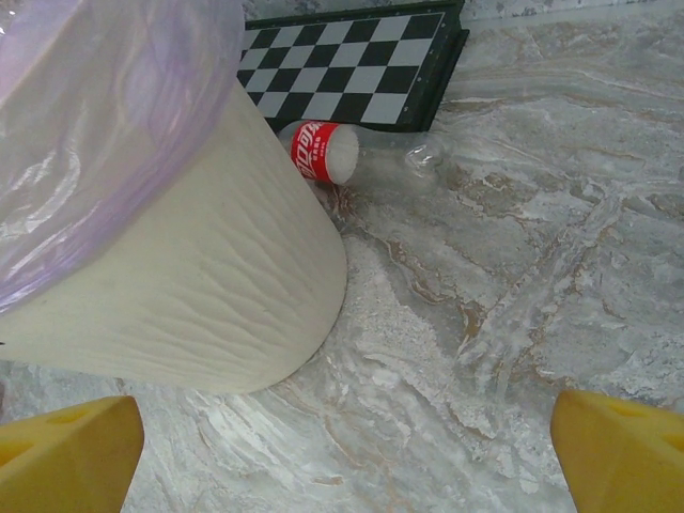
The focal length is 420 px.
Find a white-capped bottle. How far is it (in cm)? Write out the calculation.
Location: (353, 155)
Endpoints: (356, 186), (363, 127)
Span in the image = sqrt((363 - 356)^2 + (186 - 127)^2) = 59 px
True span: about 6.5 cm
Distance from the camera = focal length * true span / span in the image = 420 * 6.5 / 59 = 46.3 cm
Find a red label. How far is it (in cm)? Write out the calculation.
Location: (312, 136)
Endpoints: (309, 178), (316, 122)
Span in the image = sqrt((316 - 309)^2 + (178 - 122)^2) = 56 px
True span: about 5.8 cm
Distance from the camera = focal length * true span / span in the image = 420 * 5.8 / 56 = 43.5 cm
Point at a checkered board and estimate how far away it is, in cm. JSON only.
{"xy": [374, 68], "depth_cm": 46.7}
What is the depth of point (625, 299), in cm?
30.6
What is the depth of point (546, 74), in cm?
42.3
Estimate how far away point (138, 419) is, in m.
0.092
